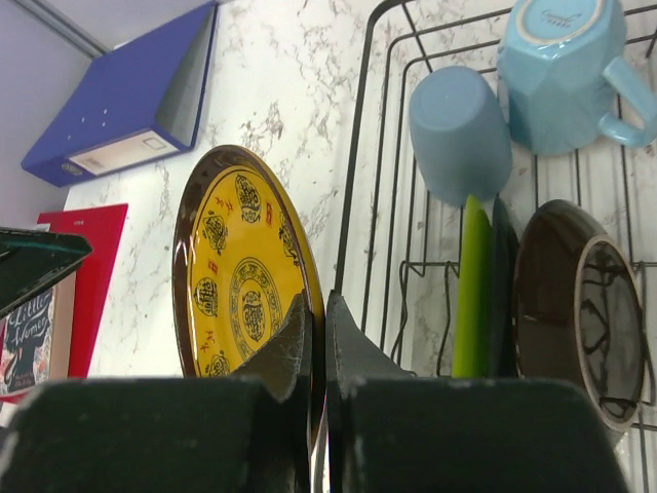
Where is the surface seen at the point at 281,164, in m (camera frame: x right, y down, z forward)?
(-0.055, -0.102, 0.497)

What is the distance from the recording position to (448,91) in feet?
0.892

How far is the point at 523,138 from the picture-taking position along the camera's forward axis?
0.319m

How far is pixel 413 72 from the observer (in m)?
0.447

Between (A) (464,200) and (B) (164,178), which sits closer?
(A) (464,200)

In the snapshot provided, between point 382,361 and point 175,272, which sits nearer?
point 382,361

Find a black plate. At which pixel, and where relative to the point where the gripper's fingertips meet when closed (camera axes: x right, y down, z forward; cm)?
(500, 288), offset (9.7, 0.1, 7.0)

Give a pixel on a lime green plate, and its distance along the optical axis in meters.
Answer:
(471, 288), 0.219 meters

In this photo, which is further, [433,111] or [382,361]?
[433,111]

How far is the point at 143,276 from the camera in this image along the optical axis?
555 millimetres

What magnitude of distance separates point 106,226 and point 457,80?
570mm

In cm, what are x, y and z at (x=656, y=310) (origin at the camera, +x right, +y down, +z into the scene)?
(24.1, 4.6, 29.0)

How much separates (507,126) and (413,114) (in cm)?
8.3

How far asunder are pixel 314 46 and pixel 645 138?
0.398 metres

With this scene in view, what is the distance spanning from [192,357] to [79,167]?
21.84 inches

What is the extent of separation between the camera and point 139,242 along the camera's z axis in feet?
1.906

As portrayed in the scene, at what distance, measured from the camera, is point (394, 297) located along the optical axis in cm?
38.2

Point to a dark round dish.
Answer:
[581,308]

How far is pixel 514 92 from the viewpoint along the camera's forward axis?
276 mm

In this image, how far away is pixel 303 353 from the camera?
0.090 meters
